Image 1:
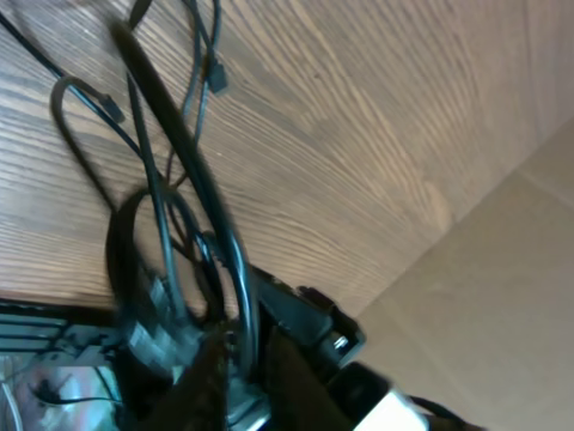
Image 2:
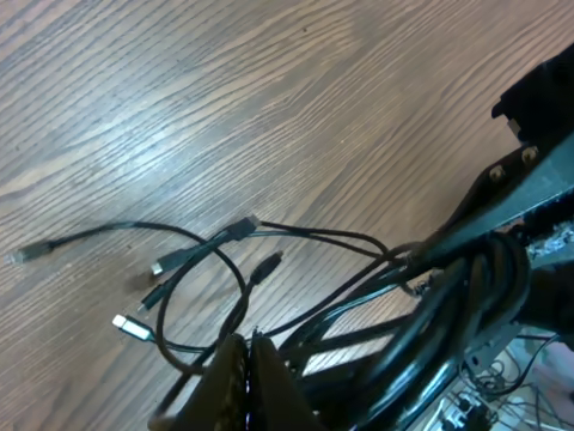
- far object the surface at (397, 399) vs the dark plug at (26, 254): the dark plug at (26, 254)
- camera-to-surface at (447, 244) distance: 5.6 inches
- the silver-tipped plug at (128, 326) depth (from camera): 13.1 inches
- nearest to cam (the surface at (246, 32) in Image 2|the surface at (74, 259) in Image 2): the surface at (74, 259) in Image 2
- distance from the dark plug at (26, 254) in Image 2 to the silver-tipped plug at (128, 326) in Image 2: 4.1 inches
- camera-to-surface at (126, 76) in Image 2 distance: 13.1 inches
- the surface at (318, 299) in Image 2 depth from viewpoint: 15.8 inches
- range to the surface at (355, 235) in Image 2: 16.4 inches
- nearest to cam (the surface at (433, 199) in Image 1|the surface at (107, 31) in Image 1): the surface at (107, 31) in Image 1
